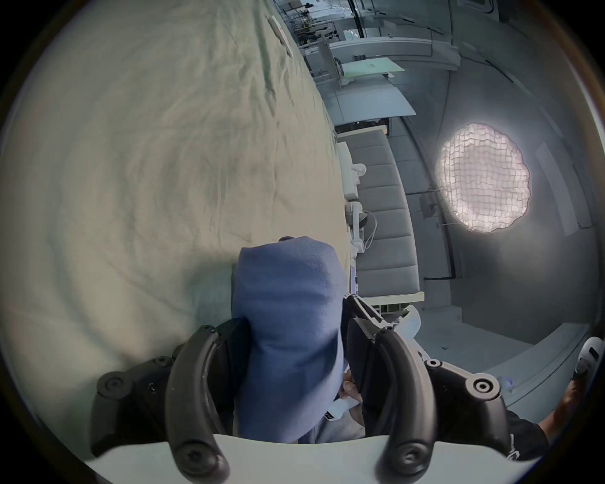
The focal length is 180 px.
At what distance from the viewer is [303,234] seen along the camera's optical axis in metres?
0.250

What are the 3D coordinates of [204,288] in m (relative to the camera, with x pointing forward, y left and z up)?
(0.087, 0.054, -0.025)

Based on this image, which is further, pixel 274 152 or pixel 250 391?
pixel 274 152

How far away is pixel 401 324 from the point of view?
0.622ft

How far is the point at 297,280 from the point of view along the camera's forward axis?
0.323 ft

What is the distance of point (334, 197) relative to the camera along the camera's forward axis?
575 millimetres

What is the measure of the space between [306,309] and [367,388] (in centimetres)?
5.6

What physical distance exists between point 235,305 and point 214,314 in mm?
16

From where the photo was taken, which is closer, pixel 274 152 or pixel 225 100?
pixel 225 100

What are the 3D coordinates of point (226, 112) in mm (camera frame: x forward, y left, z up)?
(112, 62, 106)

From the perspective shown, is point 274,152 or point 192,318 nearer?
point 192,318

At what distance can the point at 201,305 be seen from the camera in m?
0.083

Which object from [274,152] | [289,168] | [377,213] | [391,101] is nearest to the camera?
[274,152]

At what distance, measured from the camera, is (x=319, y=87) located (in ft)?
10.131

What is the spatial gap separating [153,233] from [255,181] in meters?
0.102

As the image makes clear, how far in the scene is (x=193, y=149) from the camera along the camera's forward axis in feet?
0.278

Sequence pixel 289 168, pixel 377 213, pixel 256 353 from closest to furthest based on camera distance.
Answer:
pixel 256 353
pixel 289 168
pixel 377 213

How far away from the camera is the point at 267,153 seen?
176 mm

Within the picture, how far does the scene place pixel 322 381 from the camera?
0.086 m

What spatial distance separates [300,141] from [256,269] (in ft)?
0.924

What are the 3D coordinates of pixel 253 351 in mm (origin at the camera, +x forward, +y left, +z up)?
(95, 30, -67)

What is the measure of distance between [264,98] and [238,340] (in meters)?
0.254

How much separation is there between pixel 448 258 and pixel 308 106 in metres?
5.357
